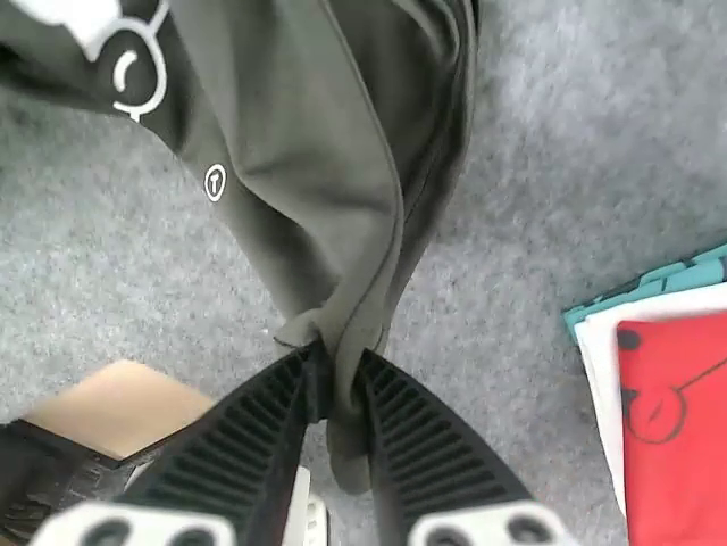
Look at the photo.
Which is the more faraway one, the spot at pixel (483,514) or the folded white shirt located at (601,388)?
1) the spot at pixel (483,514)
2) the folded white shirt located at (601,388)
2
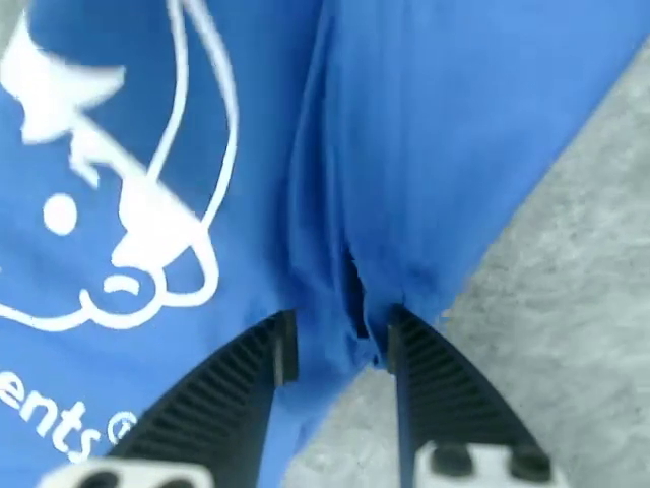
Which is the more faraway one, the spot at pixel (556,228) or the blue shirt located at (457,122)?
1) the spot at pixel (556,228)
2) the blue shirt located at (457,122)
1
